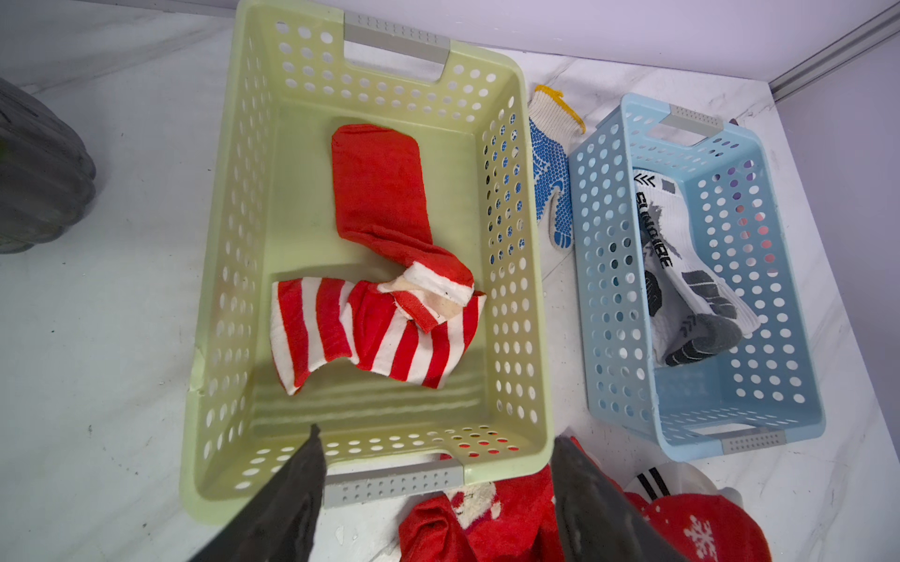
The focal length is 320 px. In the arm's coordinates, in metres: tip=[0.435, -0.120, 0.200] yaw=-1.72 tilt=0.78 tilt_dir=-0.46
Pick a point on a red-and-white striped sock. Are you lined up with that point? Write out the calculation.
Red-and-white striped sock: pixel (335, 319)
Spot straight below the gripper: (380, 400)
Error right in the picture ≈ -0.039 m
Error up in the picture ≈ 0.055 m
Picture right, in the arm's axes = (cos(yaw), sin(yaw)) = (cos(-1.72), sin(-1.72)) = (-0.149, -0.989)
Picture up, in the arm's axes = (-sin(yaw), cos(yaw)) = (0.989, -0.149)
Move = error right · picture right + error up · picture up = -0.039 · (-0.149, -0.989) + 0.055 · (0.989, -0.149) = (0.060, 0.030) m
Goal = tip + move = (0.435, -0.120) + (0.060, 0.030) = (0.495, -0.090) m
Length of the move = √(0.060² + 0.030²) = 0.067 m
Lined up (within 0.02 m)? 0.067 ≥ 0.02, so no
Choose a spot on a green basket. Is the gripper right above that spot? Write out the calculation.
Green basket: pixel (295, 92)
Spot straight below the gripper: (380, 400)
Error right in the picture ≈ -0.087 m
Error up in the picture ≈ 0.239 m
Picture right, in the arm's axes = (cos(yaw), sin(yaw)) = (cos(-1.72), sin(-1.72)) = (-0.149, -0.989)
Picture up, in the arm's axes = (-sin(yaw), cos(yaw)) = (0.989, -0.149)
Move = error right · picture right + error up · picture up = -0.087 · (-0.149, -0.989) + 0.239 · (0.989, -0.149) = (0.249, 0.050) m
Goal = tip + move = (0.435, -0.120) + (0.249, 0.050) = (0.684, -0.070) m
Length of the move = √(0.249² + 0.050²) = 0.254 m
Lined up (within 0.02 m)? 0.254 ≥ 0.02, so no
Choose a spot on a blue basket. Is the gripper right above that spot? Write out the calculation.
Blue basket: pixel (689, 406)
Spot straight below the gripper: (380, 400)
Error right in the picture ≈ 0.336 m
Error up in the picture ≈ -0.014 m
Picture right, in the arm's axes = (cos(yaw), sin(yaw)) = (cos(-1.72), sin(-1.72)) = (-0.149, -0.989)
Picture up, in the arm's axes = (-sin(yaw), cos(yaw)) = (0.989, -0.149)
Move = error right · picture right + error up · picture up = 0.336 · (-0.149, -0.989) + (-0.014) · (0.989, -0.149) = (-0.064, -0.330) m
Goal = tip + move = (0.435, -0.120) + (-0.064, -0.330) = (0.371, -0.450) m
Length of the move = √((-0.064)² + (-0.330)²) = 0.336 m
Lined up (within 0.02 m)? 0.336 ≥ 0.02, so no
